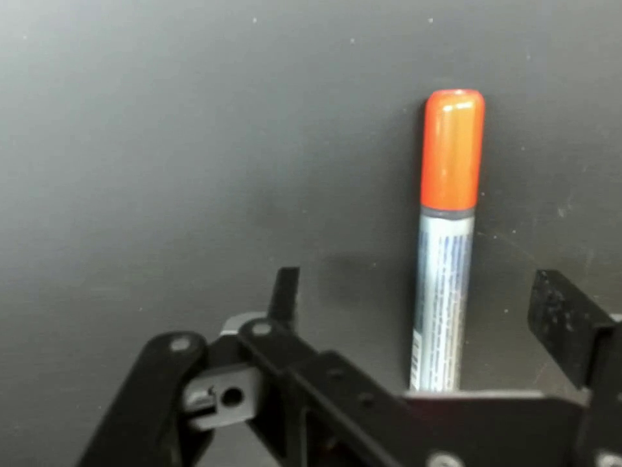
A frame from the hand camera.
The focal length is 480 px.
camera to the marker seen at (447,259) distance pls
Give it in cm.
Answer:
16.0 cm.
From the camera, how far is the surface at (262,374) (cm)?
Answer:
11.0 cm.
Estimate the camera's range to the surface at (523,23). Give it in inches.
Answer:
5.8 in.
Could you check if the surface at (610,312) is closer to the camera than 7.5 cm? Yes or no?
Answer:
No.
